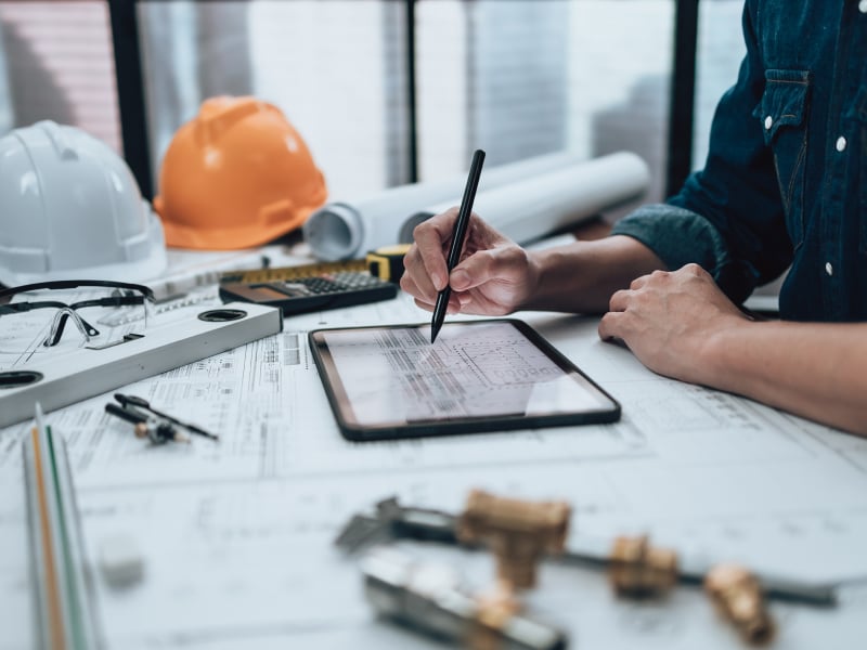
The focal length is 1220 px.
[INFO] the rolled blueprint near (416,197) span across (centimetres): 6.0
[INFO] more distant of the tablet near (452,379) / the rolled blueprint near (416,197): rolled blueprint
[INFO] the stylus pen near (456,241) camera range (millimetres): 953
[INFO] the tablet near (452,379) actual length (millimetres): 213
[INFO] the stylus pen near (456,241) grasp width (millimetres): 9
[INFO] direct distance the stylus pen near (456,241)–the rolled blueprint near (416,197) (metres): 0.400
